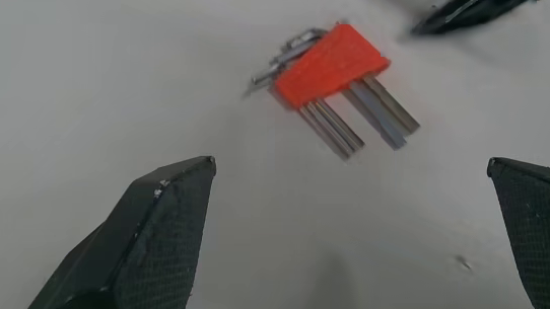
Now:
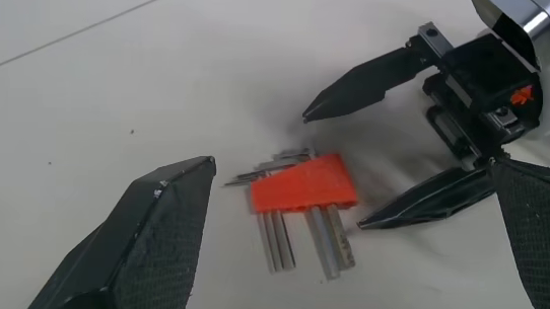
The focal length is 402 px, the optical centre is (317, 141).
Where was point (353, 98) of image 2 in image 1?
moved
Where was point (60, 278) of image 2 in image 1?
on the gripper
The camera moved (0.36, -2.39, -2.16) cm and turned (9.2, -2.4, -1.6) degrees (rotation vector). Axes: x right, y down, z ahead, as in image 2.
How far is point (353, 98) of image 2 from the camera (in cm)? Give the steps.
In image 1: it moved, so can't triangulate
Depth ≈ 21.3 cm
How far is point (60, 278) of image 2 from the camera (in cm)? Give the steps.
In image 1: it moves with the camera, so can't triangulate
Depth ≈ 5.9 cm
